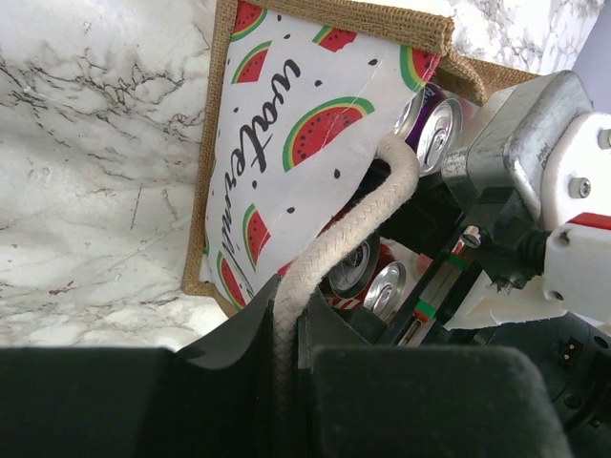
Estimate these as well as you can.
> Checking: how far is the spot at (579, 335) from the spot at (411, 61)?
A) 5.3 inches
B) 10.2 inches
A
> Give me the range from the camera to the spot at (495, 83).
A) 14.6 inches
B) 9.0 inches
B
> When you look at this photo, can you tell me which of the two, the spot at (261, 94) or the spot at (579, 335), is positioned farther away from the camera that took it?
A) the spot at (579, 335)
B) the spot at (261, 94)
B
